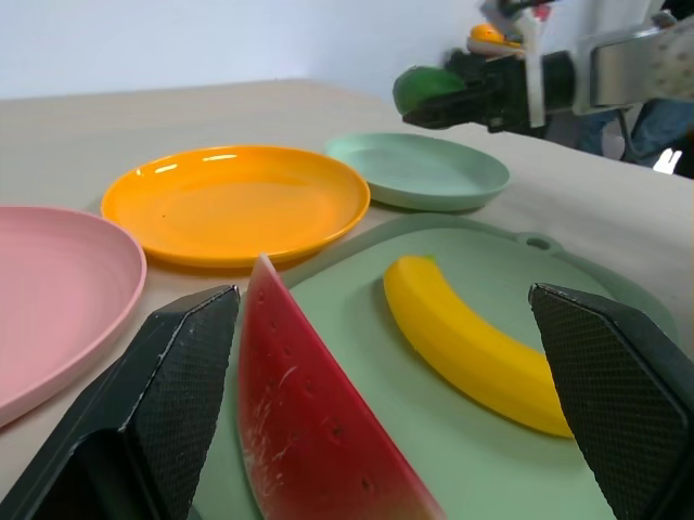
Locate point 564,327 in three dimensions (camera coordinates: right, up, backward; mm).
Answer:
(44, -13, -86)

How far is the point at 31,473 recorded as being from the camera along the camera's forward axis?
0.174 feet

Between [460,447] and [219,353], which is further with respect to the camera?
[460,447]

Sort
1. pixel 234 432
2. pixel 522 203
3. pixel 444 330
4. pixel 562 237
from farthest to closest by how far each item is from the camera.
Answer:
pixel 522 203
pixel 562 237
pixel 444 330
pixel 234 432

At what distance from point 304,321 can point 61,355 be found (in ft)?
0.43

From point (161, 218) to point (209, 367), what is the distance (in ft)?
0.89

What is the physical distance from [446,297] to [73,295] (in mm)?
204

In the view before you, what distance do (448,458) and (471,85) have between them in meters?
0.29

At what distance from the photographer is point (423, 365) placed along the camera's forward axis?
21.4 centimetres

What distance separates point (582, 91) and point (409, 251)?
0.18 meters

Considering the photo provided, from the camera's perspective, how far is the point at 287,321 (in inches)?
5.94

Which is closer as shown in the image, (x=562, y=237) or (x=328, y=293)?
(x=328, y=293)

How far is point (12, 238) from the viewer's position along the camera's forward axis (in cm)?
27.0

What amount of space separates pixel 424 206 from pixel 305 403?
27.2 centimetres

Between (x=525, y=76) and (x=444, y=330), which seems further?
(x=525, y=76)

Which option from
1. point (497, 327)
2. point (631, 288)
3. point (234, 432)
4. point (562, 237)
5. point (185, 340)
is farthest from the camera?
point (562, 237)

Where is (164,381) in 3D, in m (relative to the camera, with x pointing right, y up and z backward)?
(-0.028, -0.018, -0.064)

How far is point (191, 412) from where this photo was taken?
7.2cm

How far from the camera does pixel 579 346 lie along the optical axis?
8.1 cm

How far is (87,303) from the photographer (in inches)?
8.95

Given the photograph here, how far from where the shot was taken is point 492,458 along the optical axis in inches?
6.68

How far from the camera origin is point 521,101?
32.5 centimetres

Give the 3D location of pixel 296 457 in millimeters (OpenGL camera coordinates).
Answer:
(-15, -58, -126)
